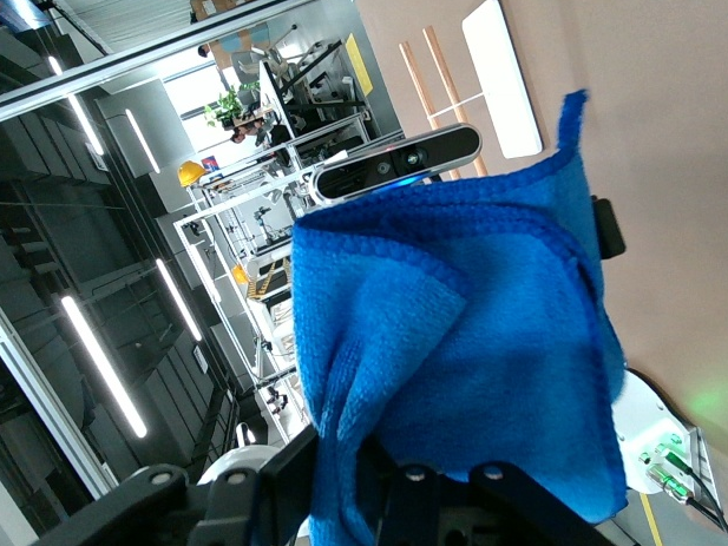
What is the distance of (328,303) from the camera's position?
0.456 feet

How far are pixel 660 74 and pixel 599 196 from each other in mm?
202

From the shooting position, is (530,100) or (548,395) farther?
(530,100)

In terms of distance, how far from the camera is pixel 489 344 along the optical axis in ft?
0.470

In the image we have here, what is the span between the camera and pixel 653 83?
49.3 cm

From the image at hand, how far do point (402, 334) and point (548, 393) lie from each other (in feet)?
0.168

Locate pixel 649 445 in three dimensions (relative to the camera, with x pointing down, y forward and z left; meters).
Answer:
(0.273, 0.711, -0.452)

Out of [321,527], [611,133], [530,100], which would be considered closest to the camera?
[321,527]

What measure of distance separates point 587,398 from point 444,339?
0.047 meters

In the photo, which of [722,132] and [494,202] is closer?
[494,202]

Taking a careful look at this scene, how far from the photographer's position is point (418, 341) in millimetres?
133

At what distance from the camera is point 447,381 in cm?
14.4

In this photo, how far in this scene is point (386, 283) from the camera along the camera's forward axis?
0.446 feet

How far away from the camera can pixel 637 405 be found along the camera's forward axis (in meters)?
0.745

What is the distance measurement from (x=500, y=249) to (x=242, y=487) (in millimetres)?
96

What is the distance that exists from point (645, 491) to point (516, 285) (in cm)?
77.8

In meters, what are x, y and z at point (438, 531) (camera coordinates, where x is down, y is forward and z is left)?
(0.053, 0.093, -0.015)

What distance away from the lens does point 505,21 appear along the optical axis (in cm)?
67.6

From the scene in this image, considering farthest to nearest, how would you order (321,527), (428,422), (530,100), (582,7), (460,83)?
1. (460,83)
2. (530,100)
3. (582,7)
4. (428,422)
5. (321,527)

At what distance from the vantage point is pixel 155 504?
100 millimetres

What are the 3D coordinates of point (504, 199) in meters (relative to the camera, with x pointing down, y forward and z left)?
(-0.022, 0.139, -0.043)

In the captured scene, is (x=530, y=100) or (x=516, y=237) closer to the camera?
(x=516, y=237)
